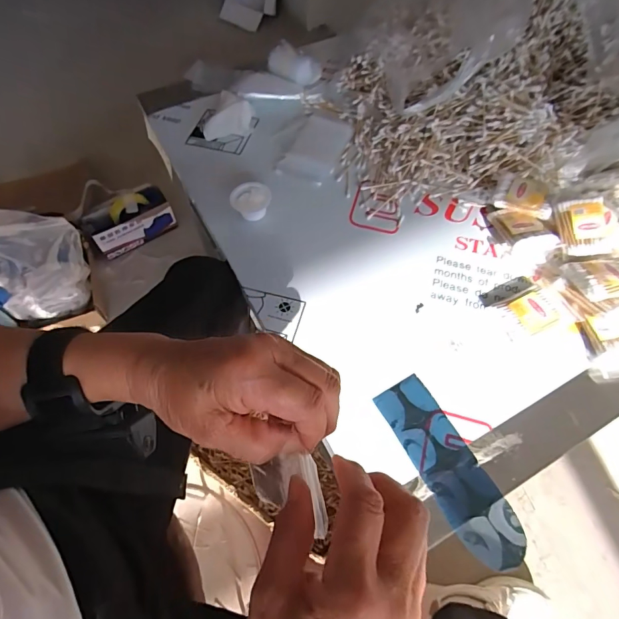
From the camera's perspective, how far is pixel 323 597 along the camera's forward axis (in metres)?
0.180

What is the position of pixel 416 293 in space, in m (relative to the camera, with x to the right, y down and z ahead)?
(0.133, -0.019, 0.506)

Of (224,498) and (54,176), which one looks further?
(54,176)

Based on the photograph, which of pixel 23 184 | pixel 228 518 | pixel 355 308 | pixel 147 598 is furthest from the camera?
pixel 23 184

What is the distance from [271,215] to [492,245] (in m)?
0.305

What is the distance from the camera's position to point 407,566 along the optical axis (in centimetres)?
19.5

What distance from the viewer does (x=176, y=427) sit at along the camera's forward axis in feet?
0.762

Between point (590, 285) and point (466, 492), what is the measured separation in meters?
0.269

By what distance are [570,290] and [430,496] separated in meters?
0.294

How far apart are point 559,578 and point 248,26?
2010 millimetres

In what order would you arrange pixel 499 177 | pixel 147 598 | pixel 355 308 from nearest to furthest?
pixel 147 598 → pixel 355 308 → pixel 499 177

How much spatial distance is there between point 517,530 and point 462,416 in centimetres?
11.3

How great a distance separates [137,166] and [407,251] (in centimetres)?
98.7

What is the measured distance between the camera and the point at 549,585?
2.449 feet

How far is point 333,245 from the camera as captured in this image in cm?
54.7

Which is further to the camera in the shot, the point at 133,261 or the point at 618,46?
the point at 133,261

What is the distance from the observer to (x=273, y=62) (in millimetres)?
687

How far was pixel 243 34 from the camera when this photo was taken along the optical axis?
1.680 metres

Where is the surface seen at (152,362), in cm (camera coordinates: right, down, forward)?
(-9.2, 3.1, 23.7)

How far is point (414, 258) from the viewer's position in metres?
0.533

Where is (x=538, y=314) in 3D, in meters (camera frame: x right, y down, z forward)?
(0.270, 0.006, 0.479)

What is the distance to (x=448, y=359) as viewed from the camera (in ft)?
1.536

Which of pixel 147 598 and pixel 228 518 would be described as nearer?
pixel 147 598
